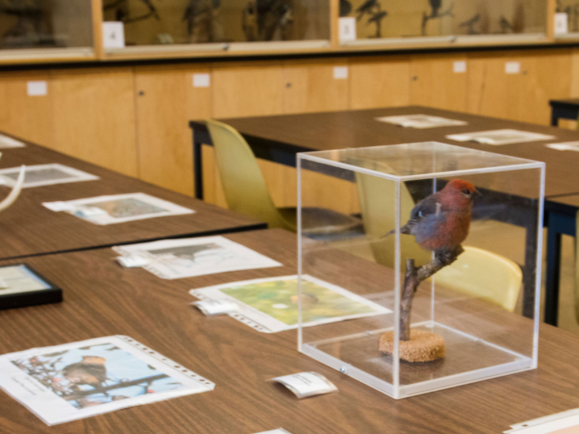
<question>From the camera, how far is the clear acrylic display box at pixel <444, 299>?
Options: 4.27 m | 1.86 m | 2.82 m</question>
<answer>1.86 m</answer>
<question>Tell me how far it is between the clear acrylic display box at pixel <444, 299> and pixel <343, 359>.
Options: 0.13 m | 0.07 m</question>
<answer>0.13 m</answer>
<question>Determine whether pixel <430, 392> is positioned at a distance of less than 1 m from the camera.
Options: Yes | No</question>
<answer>No</answer>
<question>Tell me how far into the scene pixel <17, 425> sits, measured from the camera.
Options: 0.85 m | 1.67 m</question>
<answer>1.67 m</answer>
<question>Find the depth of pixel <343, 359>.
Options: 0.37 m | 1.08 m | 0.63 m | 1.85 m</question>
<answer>1.85 m</answer>
